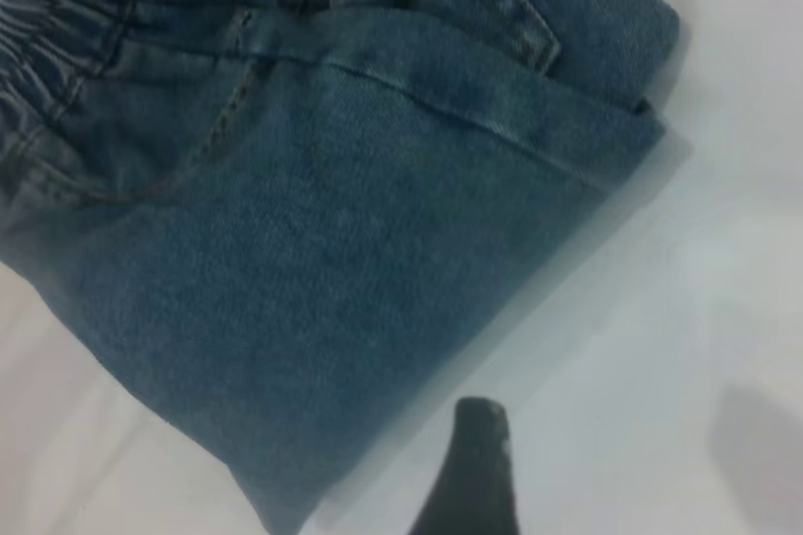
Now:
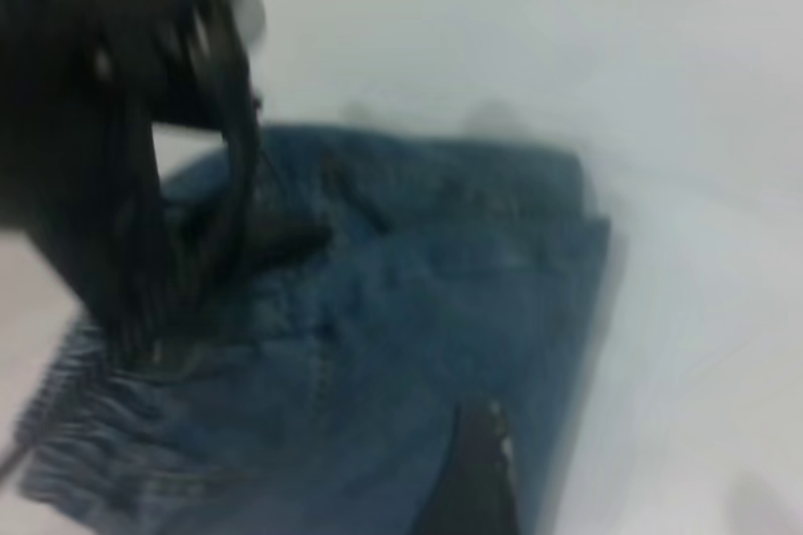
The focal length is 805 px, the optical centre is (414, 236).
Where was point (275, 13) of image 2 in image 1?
out of view
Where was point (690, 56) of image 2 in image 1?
out of view
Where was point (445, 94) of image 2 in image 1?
out of view
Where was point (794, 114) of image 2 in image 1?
out of view
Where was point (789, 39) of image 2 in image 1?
out of view
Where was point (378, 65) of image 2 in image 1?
out of view
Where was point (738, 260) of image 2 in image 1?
out of view
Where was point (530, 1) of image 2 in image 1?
out of view
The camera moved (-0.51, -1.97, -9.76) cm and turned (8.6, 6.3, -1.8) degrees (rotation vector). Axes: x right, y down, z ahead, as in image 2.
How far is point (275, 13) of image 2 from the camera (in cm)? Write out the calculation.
Same point in image 1: out of view, so can't triangulate
Depth ≈ 49.1 cm
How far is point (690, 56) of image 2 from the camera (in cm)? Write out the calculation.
Same point in image 1: out of view, so can't triangulate
Depth ≈ 36.3 cm
